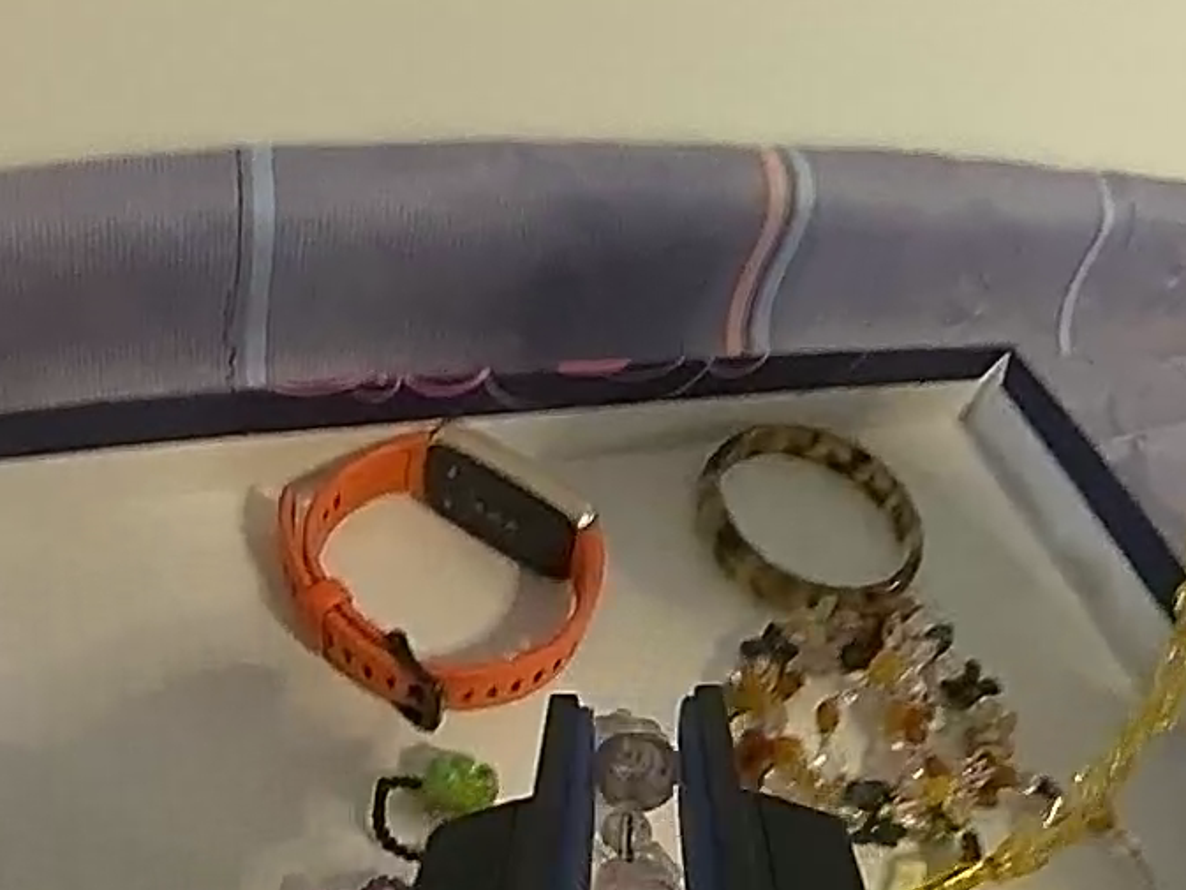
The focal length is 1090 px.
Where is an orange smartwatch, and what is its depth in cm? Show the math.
Pixel: (455, 469)
Opposite edges: (305, 629), (591, 514)
Size in the image = √((591 − 305)² + (629 − 514)²) = 308 px
True size ≈ 6.6 cm
Depth = focal length × true size / size in the image = 1090 × 6.6 / 308 = 23.4 cm
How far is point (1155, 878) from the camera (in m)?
0.23
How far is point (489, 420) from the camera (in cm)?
25.8
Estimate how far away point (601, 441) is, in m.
0.27
